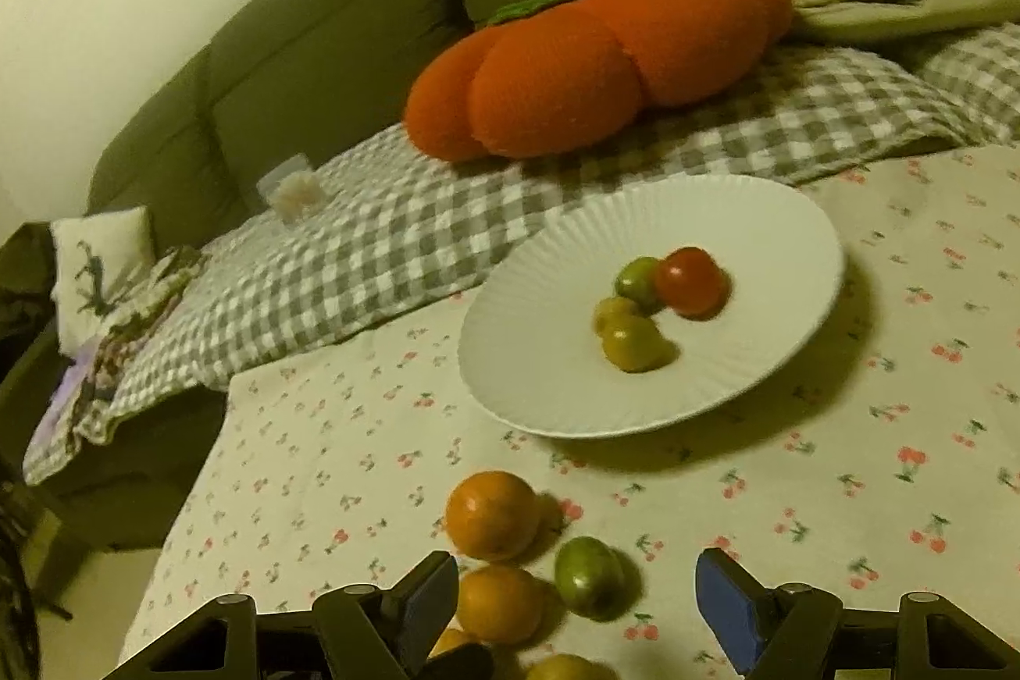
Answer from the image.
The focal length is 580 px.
**If the red tomato located at (692, 285) slid into the yellow fruit located at (501, 603), which way would the yellow fruit located at (501, 603) get knocked from the camera's view, left or right?**
left

**Which direction, right or left, would the yellow fruit located at (501, 603) need to go to end up on the other side of the red tomato located at (692, 285) as seen by the camera?**
right

